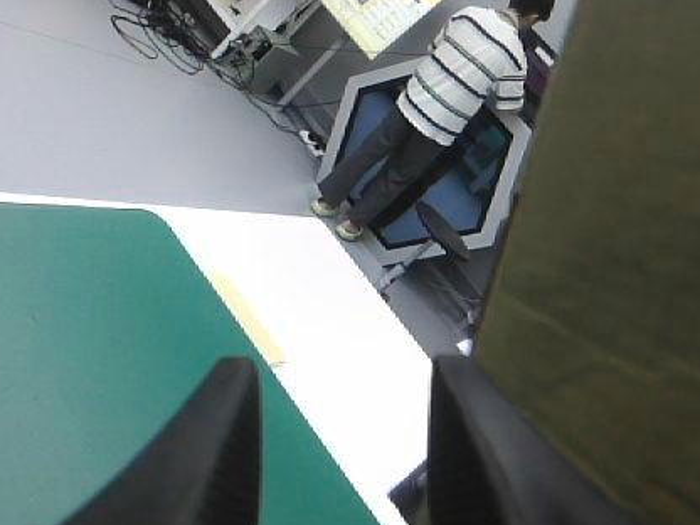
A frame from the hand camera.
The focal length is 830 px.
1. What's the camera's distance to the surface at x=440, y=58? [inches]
168.9 inches
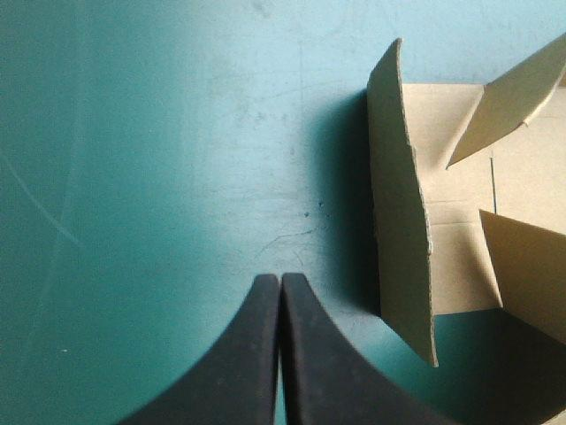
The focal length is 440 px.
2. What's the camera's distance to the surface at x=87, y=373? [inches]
11.2 inches
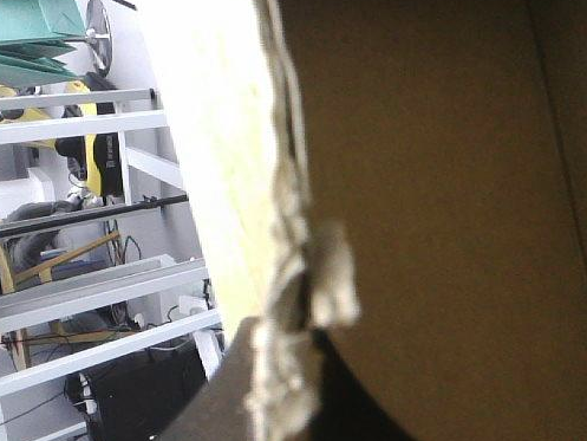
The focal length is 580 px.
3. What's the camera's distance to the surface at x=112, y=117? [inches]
71.5 inches
